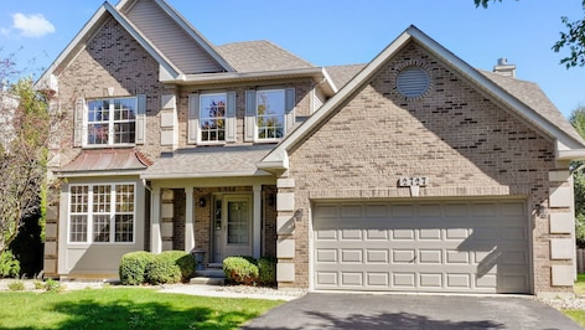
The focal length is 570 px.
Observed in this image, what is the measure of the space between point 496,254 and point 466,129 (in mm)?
3094

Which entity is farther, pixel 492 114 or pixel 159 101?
pixel 159 101

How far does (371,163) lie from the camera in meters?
14.5

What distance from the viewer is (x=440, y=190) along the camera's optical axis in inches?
548

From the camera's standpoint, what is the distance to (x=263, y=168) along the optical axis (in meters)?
14.9

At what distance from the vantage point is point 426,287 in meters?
14.1

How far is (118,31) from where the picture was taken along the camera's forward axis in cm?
1922

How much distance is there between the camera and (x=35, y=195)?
1751cm

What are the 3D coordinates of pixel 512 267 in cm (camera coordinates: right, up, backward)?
(525, -244, -1372)

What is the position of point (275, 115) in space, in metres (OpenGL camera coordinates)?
(-0.54, 1.57, -18.18)

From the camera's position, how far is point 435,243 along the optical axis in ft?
46.3

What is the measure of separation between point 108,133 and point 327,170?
8481 millimetres

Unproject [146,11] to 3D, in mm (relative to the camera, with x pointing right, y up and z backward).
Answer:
(-5158, 5421, -19907)

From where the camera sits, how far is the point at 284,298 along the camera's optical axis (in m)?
13.3

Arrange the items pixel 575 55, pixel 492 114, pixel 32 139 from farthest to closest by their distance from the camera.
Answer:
pixel 32 139 → pixel 492 114 → pixel 575 55

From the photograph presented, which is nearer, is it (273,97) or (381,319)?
(381,319)

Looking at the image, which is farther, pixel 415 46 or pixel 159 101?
pixel 159 101

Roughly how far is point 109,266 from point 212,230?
3493 millimetres

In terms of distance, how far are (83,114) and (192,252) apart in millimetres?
6262

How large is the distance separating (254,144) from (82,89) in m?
6.40

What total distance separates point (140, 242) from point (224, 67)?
6.22m

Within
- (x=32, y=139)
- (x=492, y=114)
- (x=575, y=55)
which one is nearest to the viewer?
(x=575, y=55)

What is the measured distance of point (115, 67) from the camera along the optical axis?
62.9 ft
